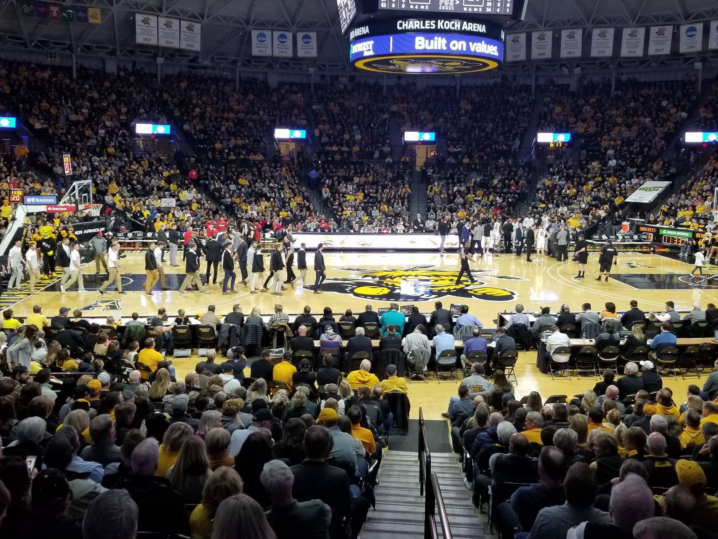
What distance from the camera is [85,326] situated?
14791mm

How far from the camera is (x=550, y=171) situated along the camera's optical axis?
4381cm

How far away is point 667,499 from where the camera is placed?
458 cm

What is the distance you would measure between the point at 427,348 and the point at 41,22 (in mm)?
35120

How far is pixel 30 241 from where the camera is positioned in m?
25.8

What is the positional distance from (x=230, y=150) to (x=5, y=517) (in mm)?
41660

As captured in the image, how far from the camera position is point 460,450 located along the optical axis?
31.2 ft

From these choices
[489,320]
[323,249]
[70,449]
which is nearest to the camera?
[70,449]

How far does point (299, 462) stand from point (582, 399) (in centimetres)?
473

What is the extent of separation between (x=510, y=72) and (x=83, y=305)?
37.6 m

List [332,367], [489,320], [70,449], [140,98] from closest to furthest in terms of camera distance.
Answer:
[70,449] < [332,367] < [489,320] < [140,98]

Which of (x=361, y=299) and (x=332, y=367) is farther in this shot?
(x=361, y=299)

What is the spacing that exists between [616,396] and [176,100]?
4146 cm

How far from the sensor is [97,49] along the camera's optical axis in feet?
140

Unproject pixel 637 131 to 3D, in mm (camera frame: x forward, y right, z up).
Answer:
(43762, 18523, 9154)

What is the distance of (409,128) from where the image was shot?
1885 inches

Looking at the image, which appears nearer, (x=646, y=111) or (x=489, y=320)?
(x=489, y=320)

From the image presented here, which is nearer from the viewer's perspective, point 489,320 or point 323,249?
point 489,320

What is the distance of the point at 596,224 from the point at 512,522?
3401cm

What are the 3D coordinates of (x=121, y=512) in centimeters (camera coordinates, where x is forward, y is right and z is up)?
(357, -122, -125)

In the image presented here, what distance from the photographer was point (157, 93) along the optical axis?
1764 inches

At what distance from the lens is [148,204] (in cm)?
3725

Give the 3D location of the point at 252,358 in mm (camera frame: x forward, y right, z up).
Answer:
(16223, -2535, -2105)
